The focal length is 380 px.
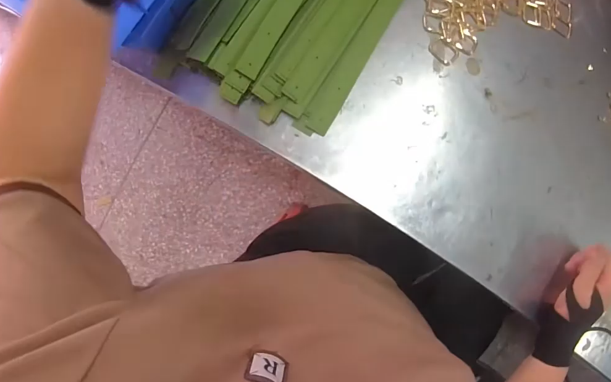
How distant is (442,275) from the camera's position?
539 mm

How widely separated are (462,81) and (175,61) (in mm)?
343

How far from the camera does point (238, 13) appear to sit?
14.95 inches

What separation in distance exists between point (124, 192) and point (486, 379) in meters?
1.34

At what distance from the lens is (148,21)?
14.00 inches

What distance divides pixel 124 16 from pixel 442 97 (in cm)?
36.4

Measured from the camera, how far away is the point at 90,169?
4.089ft

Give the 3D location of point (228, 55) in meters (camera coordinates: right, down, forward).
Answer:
(-0.080, -0.146, 0.381)

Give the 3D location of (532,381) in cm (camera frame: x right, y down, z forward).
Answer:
(26.3, 20.8, 33.3)

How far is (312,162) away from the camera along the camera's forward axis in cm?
41.8

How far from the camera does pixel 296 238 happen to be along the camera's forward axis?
21.13 inches

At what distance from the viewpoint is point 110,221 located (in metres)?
1.22

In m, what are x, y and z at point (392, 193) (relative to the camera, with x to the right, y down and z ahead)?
(0.096, 0.002, 0.412)

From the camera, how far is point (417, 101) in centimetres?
41.5

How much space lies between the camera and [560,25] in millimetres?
409

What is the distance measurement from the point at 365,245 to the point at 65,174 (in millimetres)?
419
